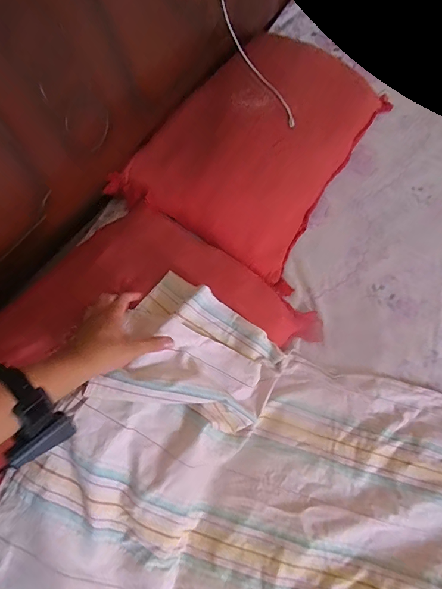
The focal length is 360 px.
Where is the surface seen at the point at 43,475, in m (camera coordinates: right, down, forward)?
(-0.232, 0.236, 0.467)

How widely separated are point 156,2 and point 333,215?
0.543m

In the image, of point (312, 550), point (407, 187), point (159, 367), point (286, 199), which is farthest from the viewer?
point (407, 187)

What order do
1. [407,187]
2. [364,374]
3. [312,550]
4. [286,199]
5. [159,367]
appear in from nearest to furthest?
[159,367], [312,550], [364,374], [286,199], [407,187]

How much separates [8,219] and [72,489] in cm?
41.9

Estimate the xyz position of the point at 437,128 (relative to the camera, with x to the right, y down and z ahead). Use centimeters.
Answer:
(56.1, -43.0, 92.7)

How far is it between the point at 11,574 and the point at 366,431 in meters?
0.570

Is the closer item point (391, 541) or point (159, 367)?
point (159, 367)

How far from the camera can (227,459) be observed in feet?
1.960

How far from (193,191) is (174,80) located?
295 millimetres

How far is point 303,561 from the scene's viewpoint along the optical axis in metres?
0.557

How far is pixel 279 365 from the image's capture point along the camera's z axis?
64.1 centimetres

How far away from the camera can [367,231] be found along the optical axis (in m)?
0.812

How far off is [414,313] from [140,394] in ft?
1.910

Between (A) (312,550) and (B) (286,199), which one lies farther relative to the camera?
(B) (286,199)

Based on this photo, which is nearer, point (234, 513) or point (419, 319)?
point (234, 513)

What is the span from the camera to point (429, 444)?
2.097 feet

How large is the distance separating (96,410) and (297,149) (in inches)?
24.99

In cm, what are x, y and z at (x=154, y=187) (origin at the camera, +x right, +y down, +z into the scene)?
(-12.9, -20.8, 69.6)

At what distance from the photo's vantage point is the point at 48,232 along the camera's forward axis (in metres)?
0.640

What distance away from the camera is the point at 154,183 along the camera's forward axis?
0.697 meters

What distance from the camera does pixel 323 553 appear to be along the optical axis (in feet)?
1.858

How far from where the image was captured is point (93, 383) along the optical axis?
455 mm
